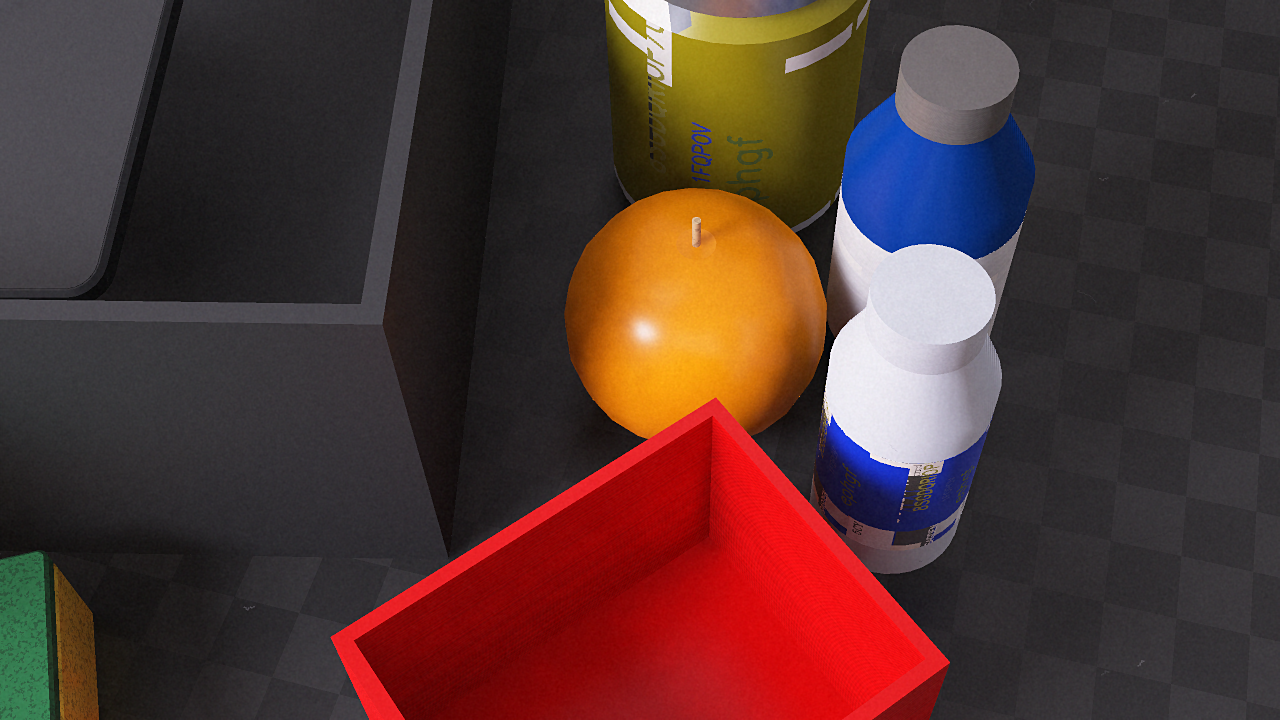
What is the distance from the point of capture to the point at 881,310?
365 mm

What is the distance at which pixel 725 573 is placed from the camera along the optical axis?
0.442m

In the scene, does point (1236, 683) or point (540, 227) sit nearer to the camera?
point (1236, 683)

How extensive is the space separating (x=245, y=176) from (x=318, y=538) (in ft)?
0.501

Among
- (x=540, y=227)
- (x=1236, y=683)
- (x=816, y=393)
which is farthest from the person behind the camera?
(x=540, y=227)

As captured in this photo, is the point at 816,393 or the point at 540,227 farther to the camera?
the point at 540,227

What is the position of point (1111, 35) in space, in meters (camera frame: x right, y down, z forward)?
(0.174, -0.120, 0.563)

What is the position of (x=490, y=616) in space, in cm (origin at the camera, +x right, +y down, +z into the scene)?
(-3.9, 6.7, 39.7)

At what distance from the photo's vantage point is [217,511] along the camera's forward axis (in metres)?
0.429

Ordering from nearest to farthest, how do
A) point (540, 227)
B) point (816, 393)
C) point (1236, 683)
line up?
point (1236, 683) → point (816, 393) → point (540, 227)

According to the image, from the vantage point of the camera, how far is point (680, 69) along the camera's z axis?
443 mm

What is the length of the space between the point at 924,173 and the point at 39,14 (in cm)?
27.8

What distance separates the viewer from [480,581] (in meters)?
0.379

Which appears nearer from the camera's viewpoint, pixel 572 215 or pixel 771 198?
pixel 771 198

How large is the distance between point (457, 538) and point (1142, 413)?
0.213m

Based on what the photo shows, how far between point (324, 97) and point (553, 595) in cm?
23.0

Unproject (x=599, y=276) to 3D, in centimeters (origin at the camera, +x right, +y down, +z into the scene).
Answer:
(-1.1, -2.3, 43.0)

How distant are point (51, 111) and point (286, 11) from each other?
5.44 inches

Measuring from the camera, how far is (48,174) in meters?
0.449

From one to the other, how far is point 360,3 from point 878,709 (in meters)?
0.353

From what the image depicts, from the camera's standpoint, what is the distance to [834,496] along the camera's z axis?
1.393 feet

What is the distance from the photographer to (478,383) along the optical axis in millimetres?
484

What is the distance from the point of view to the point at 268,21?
0.574 meters
